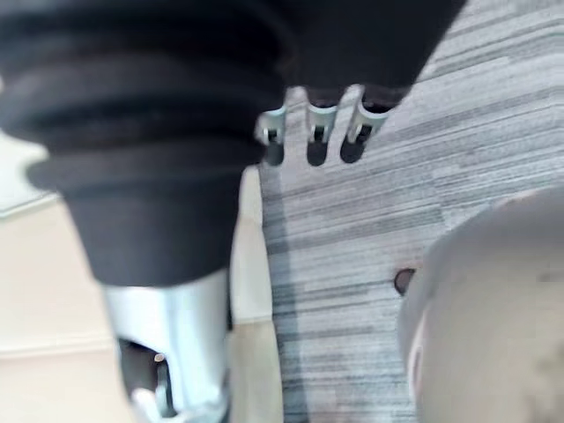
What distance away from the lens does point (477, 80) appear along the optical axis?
0.573 meters

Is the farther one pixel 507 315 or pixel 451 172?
pixel 451 172

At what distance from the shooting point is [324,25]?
48mm

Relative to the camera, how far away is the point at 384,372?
52.7 centimetres

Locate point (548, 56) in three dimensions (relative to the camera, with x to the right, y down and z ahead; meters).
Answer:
(0.576, -0.345, 0.531)

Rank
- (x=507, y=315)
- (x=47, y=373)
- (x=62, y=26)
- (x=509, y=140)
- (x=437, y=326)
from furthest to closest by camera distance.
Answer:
1. (x=509, y=140)
2. (x=47, y=373)
3. (x=437, y=326)
4. (x=507, y=315)
5. (x=62, y=26)

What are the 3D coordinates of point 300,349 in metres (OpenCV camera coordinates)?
(0.058, 0.285, 0.591)

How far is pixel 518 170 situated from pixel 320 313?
49.2 cm

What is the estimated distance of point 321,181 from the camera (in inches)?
25.65

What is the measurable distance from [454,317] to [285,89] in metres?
0.131

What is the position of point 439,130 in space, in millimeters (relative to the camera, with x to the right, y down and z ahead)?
(363, -199, 581)

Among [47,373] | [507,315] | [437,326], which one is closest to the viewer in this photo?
[507,315]

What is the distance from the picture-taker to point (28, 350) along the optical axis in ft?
1.091

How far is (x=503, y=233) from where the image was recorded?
0.421ft

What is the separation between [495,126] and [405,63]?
26.27 inches

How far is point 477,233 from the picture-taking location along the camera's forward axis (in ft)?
0.469

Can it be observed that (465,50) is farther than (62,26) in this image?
Yes

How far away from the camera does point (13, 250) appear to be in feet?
1.261

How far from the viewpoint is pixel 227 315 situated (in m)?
0.064

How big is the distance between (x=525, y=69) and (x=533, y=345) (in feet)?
2.370

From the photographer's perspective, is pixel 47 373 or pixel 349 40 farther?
pixel 47 373

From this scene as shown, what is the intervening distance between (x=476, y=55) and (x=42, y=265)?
906 mm

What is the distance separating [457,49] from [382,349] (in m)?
0.686
